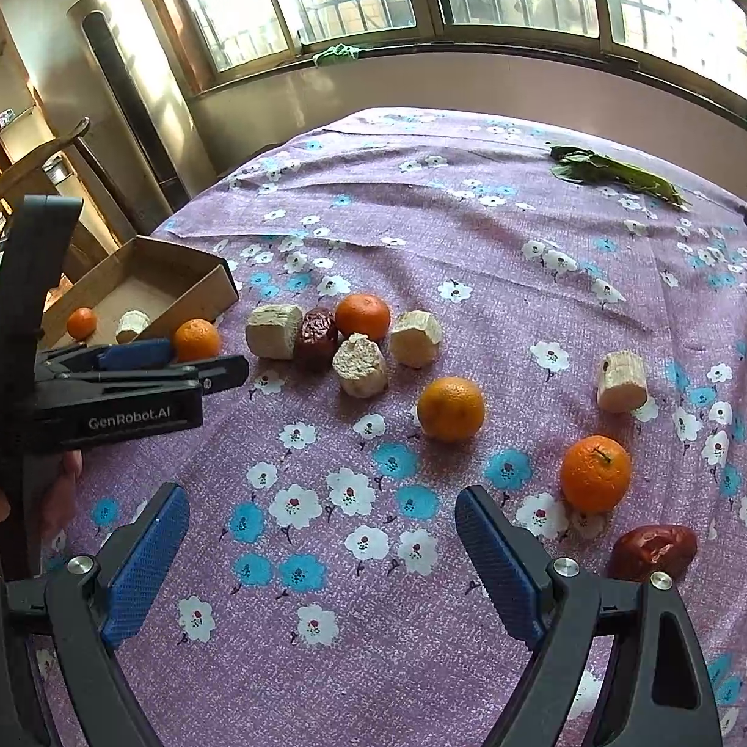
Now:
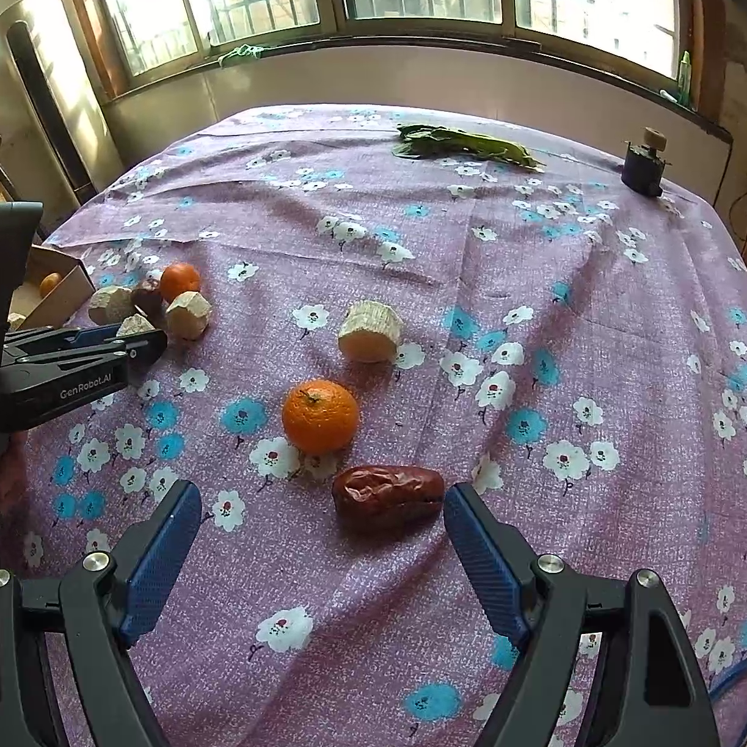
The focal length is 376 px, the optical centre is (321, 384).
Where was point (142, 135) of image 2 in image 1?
[230, 131]
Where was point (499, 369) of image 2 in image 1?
[719, 428]
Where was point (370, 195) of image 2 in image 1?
[558, 220]
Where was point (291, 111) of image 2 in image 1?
[422, 115]
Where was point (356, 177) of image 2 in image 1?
[532, 197]
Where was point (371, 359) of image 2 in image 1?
[618, 410]
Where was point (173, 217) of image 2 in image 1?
[331, 216]
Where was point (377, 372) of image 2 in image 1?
[623, 423]
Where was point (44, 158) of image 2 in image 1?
[127, 149]
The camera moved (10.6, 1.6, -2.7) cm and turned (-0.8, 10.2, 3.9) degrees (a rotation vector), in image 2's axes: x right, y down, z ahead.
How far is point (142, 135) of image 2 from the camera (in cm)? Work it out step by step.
Match in image 1: (230, 131)
Lens distortion: too large to triangulate
Depth ≈ 152.1 cm
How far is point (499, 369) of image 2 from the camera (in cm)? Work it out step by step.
Match in image 1: (719, 428)
Lens distortion: too large to triangulate
Depth ≈ 18.0 cm
